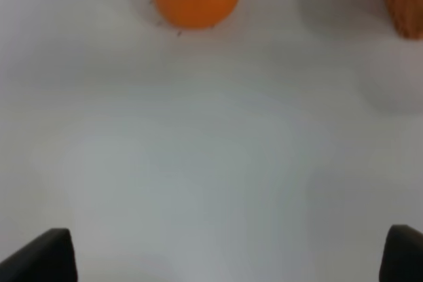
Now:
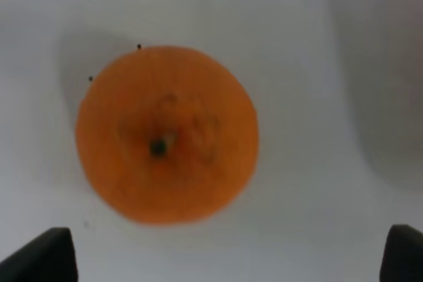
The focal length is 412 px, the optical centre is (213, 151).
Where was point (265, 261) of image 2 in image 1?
[240, 66]
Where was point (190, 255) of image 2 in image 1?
[198, 58]
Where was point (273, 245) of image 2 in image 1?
[246, 59]
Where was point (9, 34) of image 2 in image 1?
out of view
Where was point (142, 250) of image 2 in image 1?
[172, 53]
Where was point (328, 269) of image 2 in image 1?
[277, 73]
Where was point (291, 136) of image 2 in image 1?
[262, 9]
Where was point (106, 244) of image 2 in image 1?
[154, 48]
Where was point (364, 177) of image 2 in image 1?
[302, 31]
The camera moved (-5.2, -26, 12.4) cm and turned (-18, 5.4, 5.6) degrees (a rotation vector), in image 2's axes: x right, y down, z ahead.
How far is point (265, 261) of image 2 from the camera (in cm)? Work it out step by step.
In image 1: (240, 66)
Lens distortion: small
Without the rotation = (240, 66) rotated by (18, -5.4, -5.6) degrees = (185, -84)
Disparity in y = -84 - 261 = -345 px
Pixels from centre = -84 - 151 = -235 px
Depth = (focal length · move down - pixels from centre · move ahead) / disparity = (412 · (-26) - (-235) · 12.4) / (-345) = (-10712 - (-2914)) / (-345) = -7798 / (-345) = 22.6 cm
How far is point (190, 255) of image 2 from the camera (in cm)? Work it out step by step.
In image 1: (198, 58)
Lens distortion: small
Without the rotation = (198, 58) rotated by (18, -5.4, -5.6) degrees = (137, -91)
Disparity in y = -91 - 255 = -346 px
Pixels from centre = -91 - 151 = -242 px
Depth = (focal length · move down - pixels from centre · move ahead) / disparity = (412 · (-26) - (-242) · 12.4) / (-346) = (-10712 - (-3000.8)) / (-346) = -7711.2 / (-346) = 22.3 cm
